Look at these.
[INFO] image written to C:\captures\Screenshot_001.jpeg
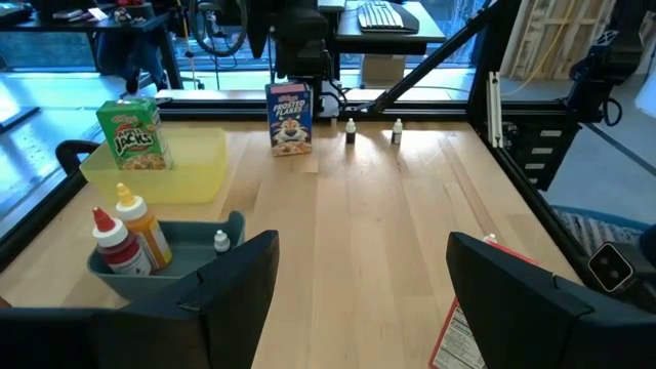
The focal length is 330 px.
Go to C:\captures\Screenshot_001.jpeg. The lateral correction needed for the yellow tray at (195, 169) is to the left.
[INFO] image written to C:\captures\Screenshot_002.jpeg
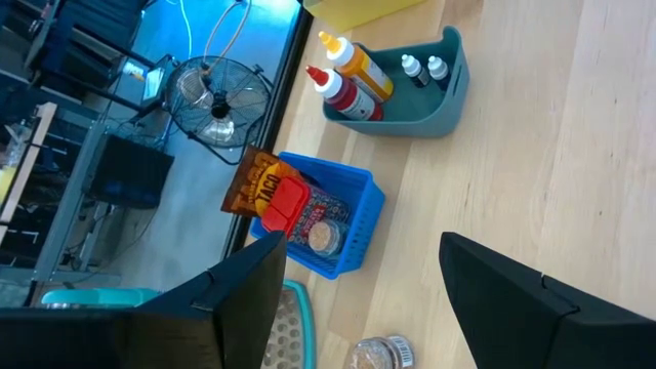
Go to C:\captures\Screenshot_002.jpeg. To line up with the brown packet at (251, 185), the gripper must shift left.
